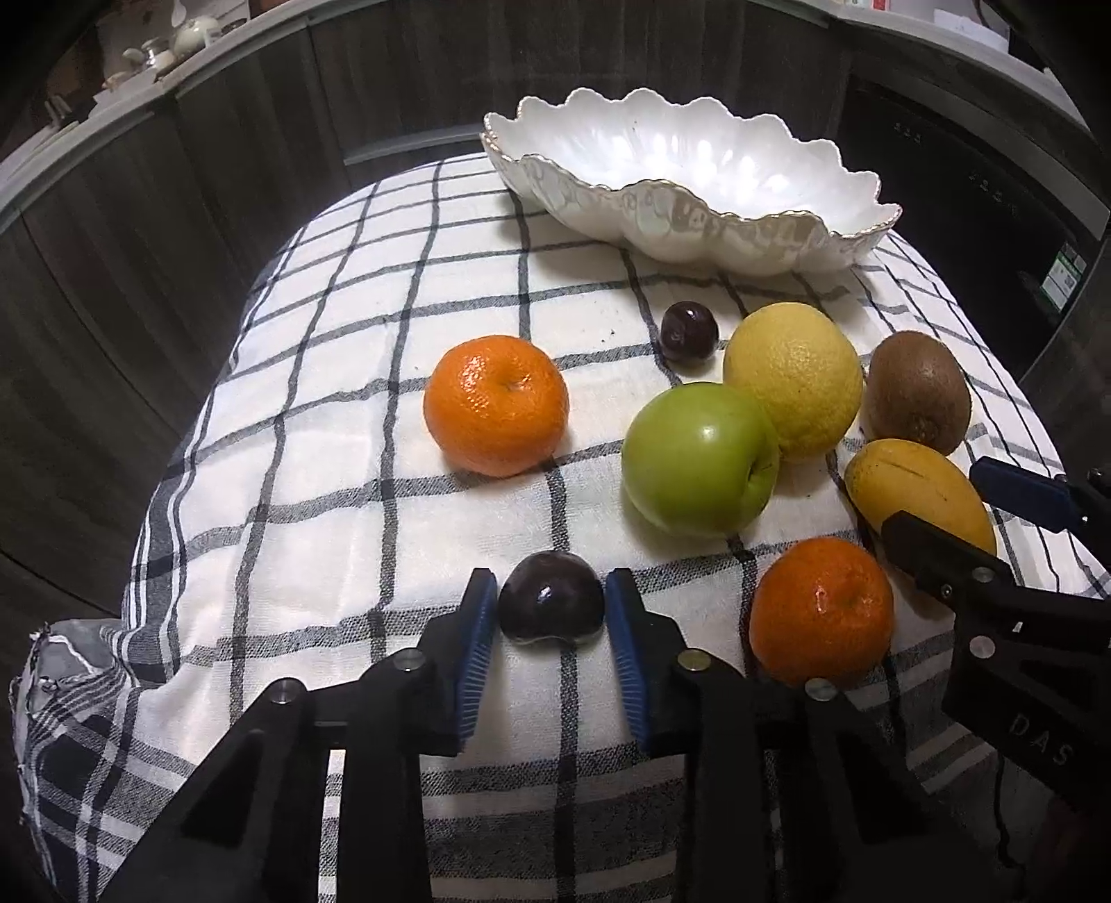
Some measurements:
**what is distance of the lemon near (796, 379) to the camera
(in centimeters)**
~11.6 centimeters

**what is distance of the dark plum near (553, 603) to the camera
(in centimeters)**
~10.5 centimeters

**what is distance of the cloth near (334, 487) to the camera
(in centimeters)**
~14.9 centimeters

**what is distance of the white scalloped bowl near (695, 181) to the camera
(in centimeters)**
~28.6 centimeters

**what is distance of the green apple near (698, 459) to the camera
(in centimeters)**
~10.4 centimeters

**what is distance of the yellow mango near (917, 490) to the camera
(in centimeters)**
~10.7 centimeters

